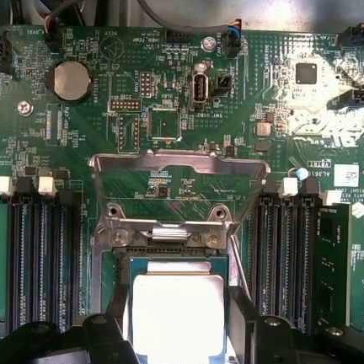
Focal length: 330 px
Question: How far is the green memory stick @ <332, 264> from where the picture was taken?
A: 46 centimetres B: 27 centimetres C: 77 centimetres D: 16 centimetres
Answer: D

Question: Along the viewing direction, how far away is the spot at pixel <269, 89>?
A: 9 centimetres B: 12 centimetres C: 18 centimetres
Answer: C

Question: For this image, determine the depth of the cpu @ <177, 324>.
A: 7 centimetres B: 4 centimetres C: 2 centimetres D: 14 centimetres
Answer: D

Question: depth of the spot at pixel <213, 47>
A: 8 centimetres B: 18 centimetres C: 4 centimetres D: 38 centimetres
Answer: B

Question: Compute the norm of the vector from the cpu @ <177, 324> to the spot at pixel <63, 337>.
A: 18 centimetres B: 10 centimetres C: 5 centimetres
Answer: C

